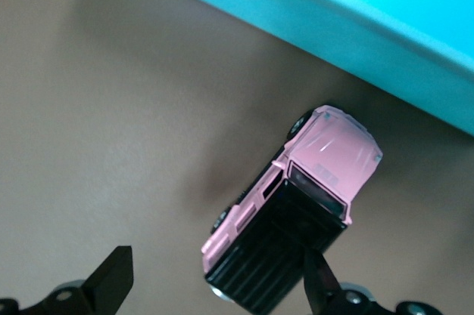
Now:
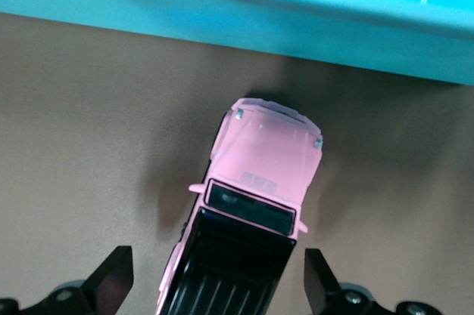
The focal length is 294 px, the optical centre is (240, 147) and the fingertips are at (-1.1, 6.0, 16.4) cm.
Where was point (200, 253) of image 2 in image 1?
[275, 213]
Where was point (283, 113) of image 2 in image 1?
[358, 127]
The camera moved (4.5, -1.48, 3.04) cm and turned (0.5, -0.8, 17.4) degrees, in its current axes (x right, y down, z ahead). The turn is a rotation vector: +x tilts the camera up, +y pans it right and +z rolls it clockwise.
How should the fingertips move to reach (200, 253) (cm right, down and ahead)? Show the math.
Same point in image 1: (275, 213)
Lens distortion: small
With the camera's turn undone = (275, 213) rotated by (-0.5, 0.8, -17.4) degrees = (298, 202)
Disparity in x = 298 − 200 = 98 px
Pixels from centre = 298 − 240 = 58 px
Depth = (focal length × move right − pixels from centre × move ahead) / disparity = (294 × 4.5 − 58 × 3.04) / 98 = (1323 − 176.32) / 98 = 1146.68 / 98 = 11.7 cm
Right of the camera = (x − centre x) × depth / focal length = (200 − 240) × 11.7 / 294 = -1.6 cm
Down from the camera = (y − centre y) × depth / focal length = (253 − 147) × 11.7 / 294 = 4.2 cm
Offset = (right, down, depth) − fingertips = (-1.6, 4.2, 11.7) − (-1.1, 6.0, 16.4) = (-0.5, -1.8, -4.7) cm
If I closed now, would that point be between the fingertips? no
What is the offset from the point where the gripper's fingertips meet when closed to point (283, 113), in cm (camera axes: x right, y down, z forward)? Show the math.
Same point in image 1: (358, 127)
Lens distortion: small
With the camera's turn undone = (358, 127) rotated by (-0.5, 0.8, -17.4) degrees = (352, 94)
Disparity in x = 352 − 283 = 69 px
Pixels from centre = 352 − 240 = 112 px
Depth = (focal length × move right − pixels from centre × move ahead) / disparity = (294 × 4.5 − 112 × 3.04) / 69 = (1323 − 340.48) / 69 = 982.52 / 69 = 14.2 cm
Right of the camera = (x − centre x) × depth / focal length = (283 − 240) × 14.2 / 294 = 2.1 cm
Down from the camera = (y − centre y) × depth / focal length = (113 − 147) × 14.2 / 294 = -1.6 cm
Offset = (right, down, depth) − fingertips = (2.1, -1.6, 14.2) − (-1.1, 6.0, 16.4) = (3.2, -7.6, -2.2) cm
If I closed now, would that point be between the fingertips? no
